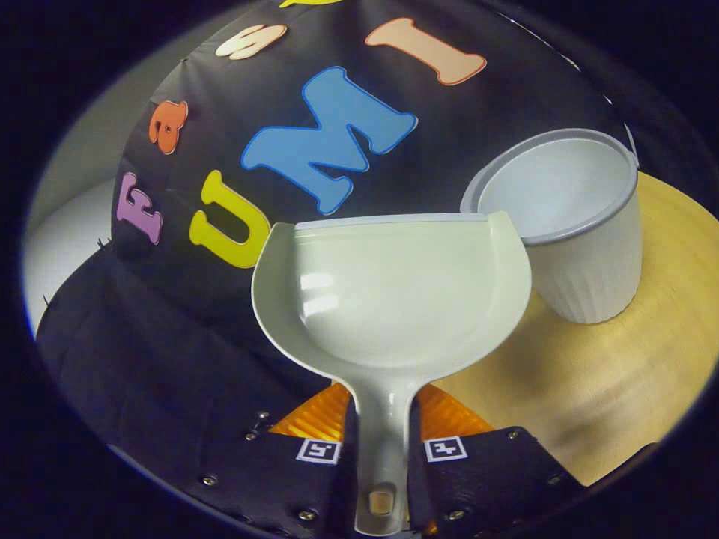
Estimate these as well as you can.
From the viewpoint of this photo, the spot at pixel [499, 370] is 12.1 in away.
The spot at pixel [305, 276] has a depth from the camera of 7.3 in.
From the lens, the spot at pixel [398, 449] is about 3.2 in away.
